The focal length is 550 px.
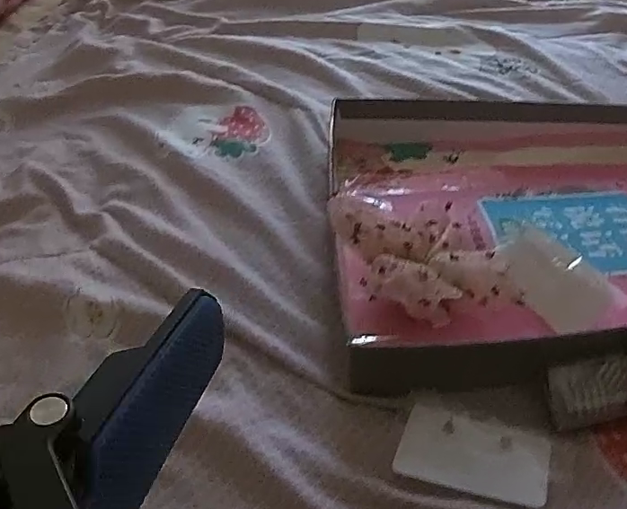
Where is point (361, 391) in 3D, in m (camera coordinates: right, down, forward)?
(0.020, 0.064, 0.252)

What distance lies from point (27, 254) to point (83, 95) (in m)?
0.212

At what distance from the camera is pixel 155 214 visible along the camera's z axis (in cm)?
34.9

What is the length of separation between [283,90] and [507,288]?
27.3 cm

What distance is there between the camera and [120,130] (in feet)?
1.408

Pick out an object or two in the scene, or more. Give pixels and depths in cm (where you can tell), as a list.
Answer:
- white earring card (472, 451): 21.9 cm
- fabric bow (423, 261)
- bedspread (104, 203): 36.0 cm

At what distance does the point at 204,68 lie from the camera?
500mm

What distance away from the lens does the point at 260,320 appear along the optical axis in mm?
284

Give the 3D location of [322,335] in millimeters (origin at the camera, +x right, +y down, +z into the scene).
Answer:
(4, 41, 280)

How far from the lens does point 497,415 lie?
23.9 centimetres

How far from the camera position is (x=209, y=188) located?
367mm

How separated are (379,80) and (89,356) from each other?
0.368 metres

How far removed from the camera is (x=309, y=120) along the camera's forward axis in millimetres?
426

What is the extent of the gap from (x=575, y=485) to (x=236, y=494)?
0.463 feet

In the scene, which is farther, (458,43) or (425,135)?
(458,43)

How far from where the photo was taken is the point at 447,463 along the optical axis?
215mm

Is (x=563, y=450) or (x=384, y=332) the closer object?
(x=563, y=450)

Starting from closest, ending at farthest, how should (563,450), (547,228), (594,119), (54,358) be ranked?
(563,450)
(54,358)
(547,228)
(594,119)
